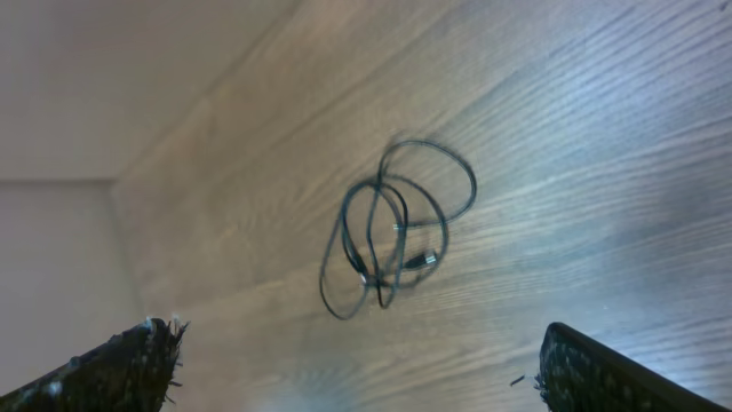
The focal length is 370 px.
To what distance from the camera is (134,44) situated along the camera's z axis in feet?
1.737

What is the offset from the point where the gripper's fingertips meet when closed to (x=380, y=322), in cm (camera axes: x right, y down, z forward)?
(2.5, 13.3, 43.5)

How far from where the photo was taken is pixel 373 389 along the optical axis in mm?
550

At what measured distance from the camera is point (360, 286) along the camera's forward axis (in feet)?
1.781

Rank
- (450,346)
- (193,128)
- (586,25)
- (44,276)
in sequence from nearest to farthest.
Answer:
(586,25) < (450,346) < (193,128) < (44,276)

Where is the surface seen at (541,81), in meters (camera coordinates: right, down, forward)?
(0.186, -0.127, 0.383)

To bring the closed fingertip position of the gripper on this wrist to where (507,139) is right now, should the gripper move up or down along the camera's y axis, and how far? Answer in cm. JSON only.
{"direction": "up", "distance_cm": 10.6}

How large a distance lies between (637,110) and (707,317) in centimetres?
19.6

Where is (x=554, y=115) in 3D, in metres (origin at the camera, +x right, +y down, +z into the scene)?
(0.197, -0.092, 0.380)

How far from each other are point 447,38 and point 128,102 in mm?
563

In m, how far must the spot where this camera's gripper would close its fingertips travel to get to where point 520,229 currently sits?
0.361

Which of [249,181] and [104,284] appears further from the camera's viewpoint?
[104,284]

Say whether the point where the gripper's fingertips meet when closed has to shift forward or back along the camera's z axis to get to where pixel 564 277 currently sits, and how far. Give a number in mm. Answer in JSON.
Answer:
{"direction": "forward", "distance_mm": 296}

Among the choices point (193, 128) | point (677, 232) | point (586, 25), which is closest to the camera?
point (677, 232)

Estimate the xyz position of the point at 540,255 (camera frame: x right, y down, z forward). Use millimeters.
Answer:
(193, 56, 402)

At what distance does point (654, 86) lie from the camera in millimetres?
332

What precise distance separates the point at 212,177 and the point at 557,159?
1.955 ft

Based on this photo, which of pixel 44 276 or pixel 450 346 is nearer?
pixel 450 346

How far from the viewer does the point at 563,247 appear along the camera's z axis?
0.388 metres

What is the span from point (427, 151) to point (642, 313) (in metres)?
0.277

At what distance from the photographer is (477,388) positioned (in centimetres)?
45.9

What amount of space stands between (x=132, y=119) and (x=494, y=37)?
26.23 inches

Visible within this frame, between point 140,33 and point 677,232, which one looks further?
point 140,33

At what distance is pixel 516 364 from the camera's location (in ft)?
1.405

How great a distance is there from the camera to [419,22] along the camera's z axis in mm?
451

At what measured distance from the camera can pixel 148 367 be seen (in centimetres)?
8.3

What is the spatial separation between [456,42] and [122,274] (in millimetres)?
955
